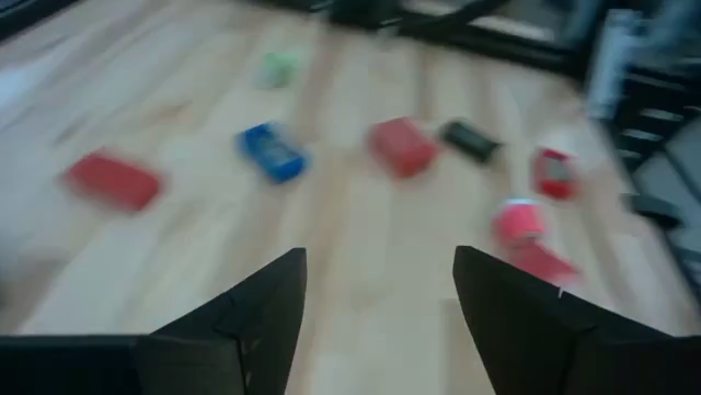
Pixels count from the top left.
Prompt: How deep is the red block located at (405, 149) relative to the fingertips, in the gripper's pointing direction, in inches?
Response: Approx. 9.8 in.

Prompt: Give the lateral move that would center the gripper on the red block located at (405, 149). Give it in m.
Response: Probably 0.041 m to the right.

